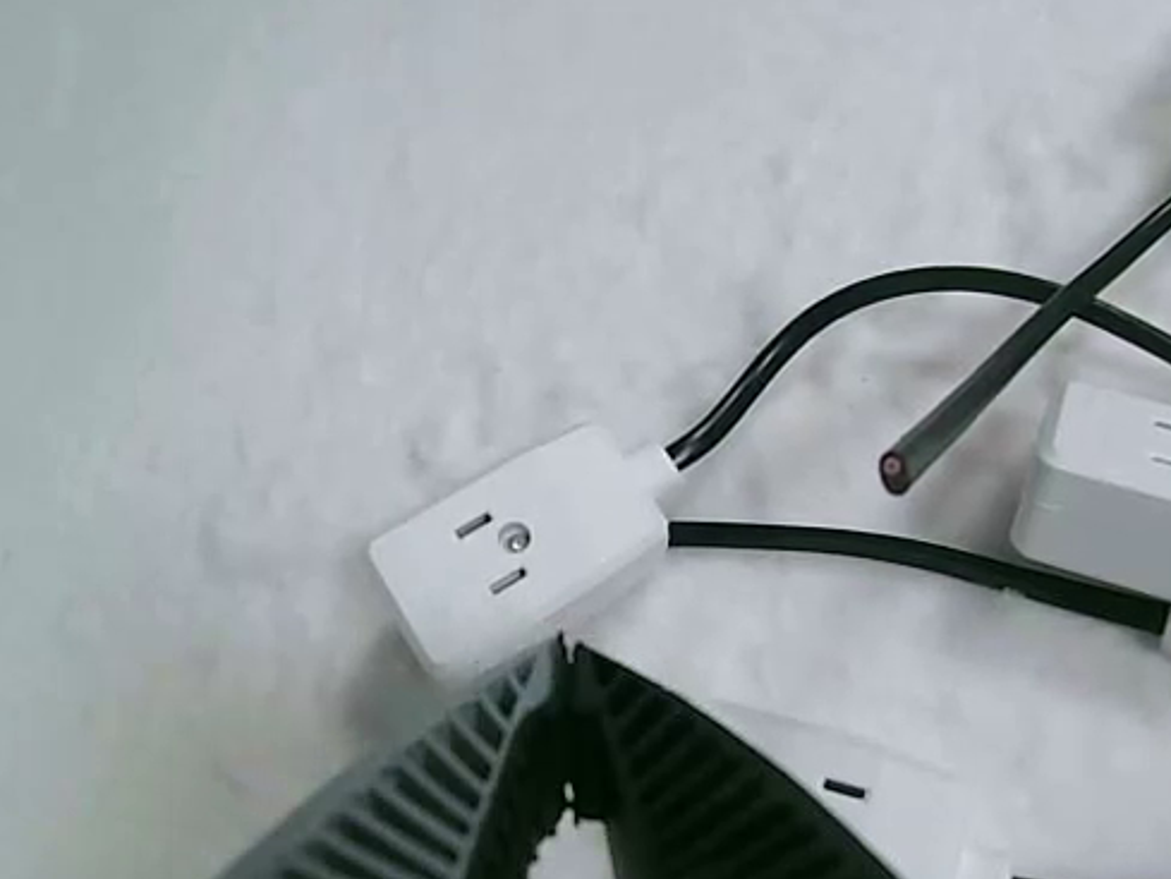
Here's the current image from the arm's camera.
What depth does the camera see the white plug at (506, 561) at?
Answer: About 16.7 centimetres.
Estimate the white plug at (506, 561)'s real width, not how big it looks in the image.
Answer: About 2.7 centimetres.
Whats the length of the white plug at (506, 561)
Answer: About 5.1 centimetres.
